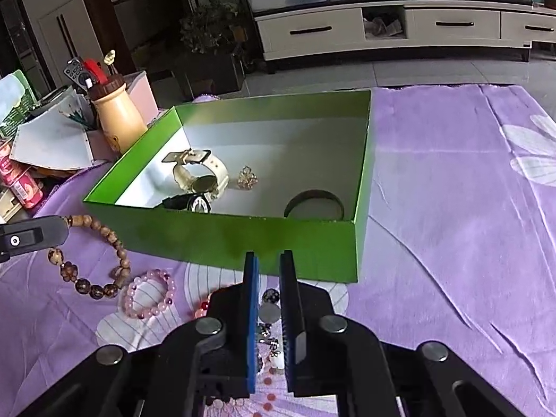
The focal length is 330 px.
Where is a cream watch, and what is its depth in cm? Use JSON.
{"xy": [212, 186], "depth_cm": 36.7}
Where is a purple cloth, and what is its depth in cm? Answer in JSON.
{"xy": [498, 250], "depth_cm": 23.2}
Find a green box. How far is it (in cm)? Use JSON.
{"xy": [300, 143], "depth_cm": 42.6}
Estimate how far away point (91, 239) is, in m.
0.368
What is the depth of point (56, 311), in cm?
28.3
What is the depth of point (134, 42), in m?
2.941
